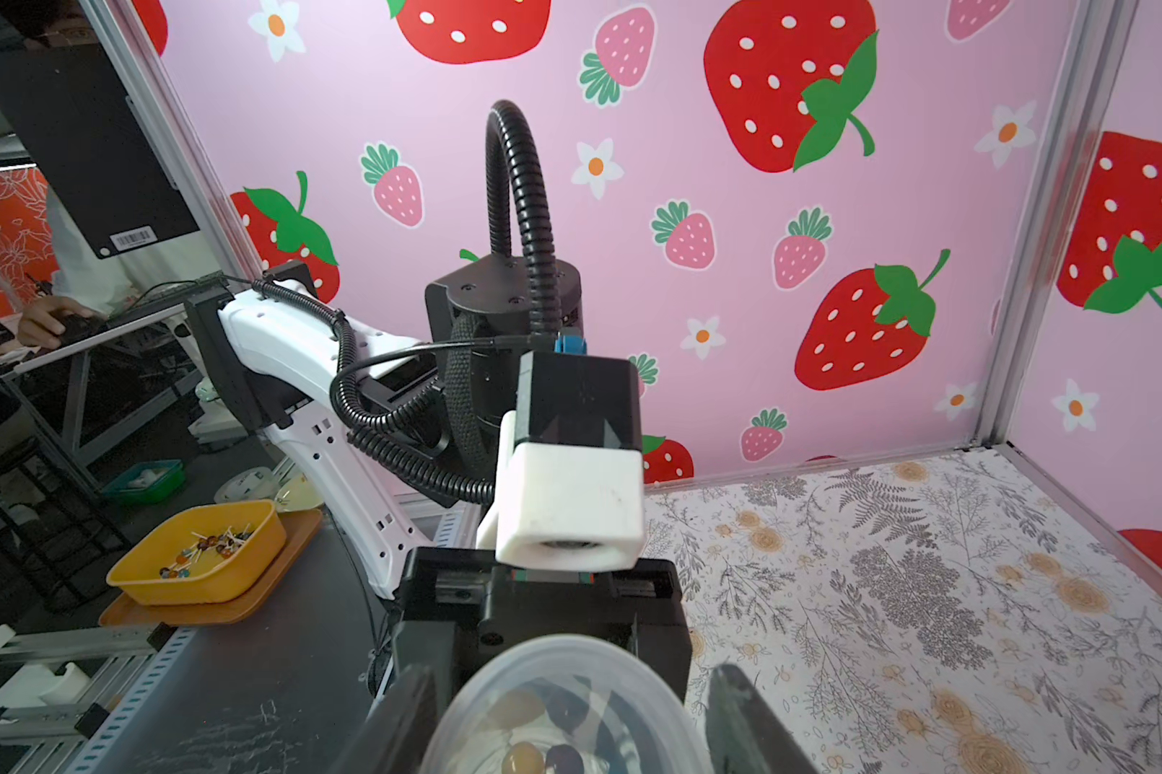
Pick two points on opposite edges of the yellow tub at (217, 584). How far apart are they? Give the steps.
True span ≈ 26.3 cm
Opposite edges: (116, 564), (282, 546)
Span in pixels = √((282 − 116)² + (564 − 546)²) = 167 px
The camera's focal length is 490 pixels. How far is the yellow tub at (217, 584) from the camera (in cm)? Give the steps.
Distance = focal length × true span ÷ span in pixels = 490 × 26.3 ÷ 167 = 77.2 cm
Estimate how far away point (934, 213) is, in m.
0.605
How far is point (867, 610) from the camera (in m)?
0.539
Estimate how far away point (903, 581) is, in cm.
55.7
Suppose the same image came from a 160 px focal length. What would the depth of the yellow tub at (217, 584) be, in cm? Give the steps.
Distance = focal length × true span ÷ span in pixels = 160 × 26.3 ÷ 167 = 25.2 cm
